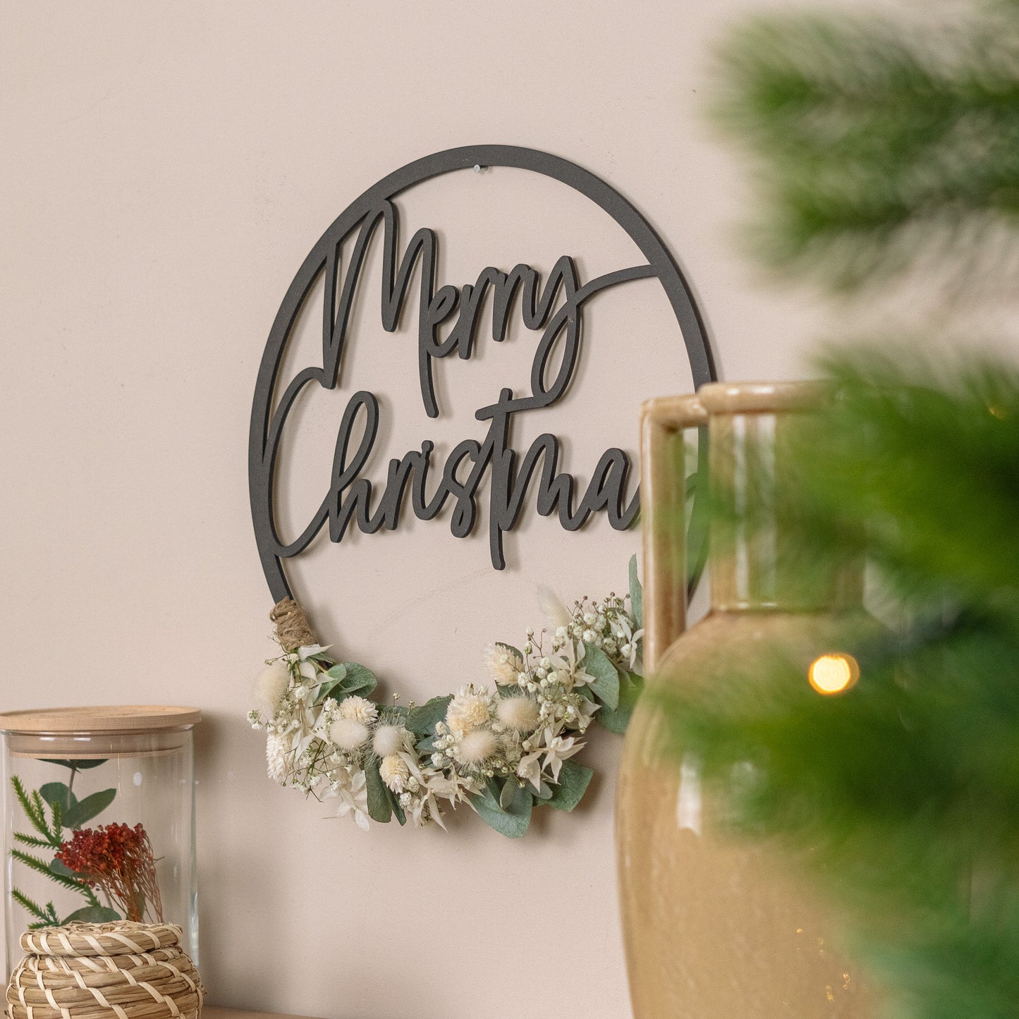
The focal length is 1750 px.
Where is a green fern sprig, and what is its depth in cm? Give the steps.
Pixel: (45, 869)
Edges: (11, 850), (80, 890)
Size in pixels = sqrt((80 - 11)^2 + (890 - 850)^2) = 80 px
Real size: about 3.8 cm
Distance = focal length * real size / size in pixels = 1750 * 3.8 / 80 = 83.1 cm
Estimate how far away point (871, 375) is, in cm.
34.1
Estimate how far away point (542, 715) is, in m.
0.762
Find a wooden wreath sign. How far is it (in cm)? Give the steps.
Pixel: (554, 661)
Edges: (432, 819), (478, 146)
Size in pixels = sqrt((478 - 432)^2 + (819 - 146)^2) = 675 px
Real size: about 31.1 cm
Distance = focal length * real size / size in pixels = 1750 * 31.1 / 675 = 80.6 cm
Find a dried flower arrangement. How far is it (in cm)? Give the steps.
Pixel: (460, 725)
Edges: (267, 752), (640, 688)
Size in pixels = sqrt((640 - 267)^2 + (752 - 688)^2) = 378 px
Real size: about 17.0 cm
Distance = focal length * real size / size in pixels = 1750 * 17.0 / 378 = 78.7 cm
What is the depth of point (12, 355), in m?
0.983
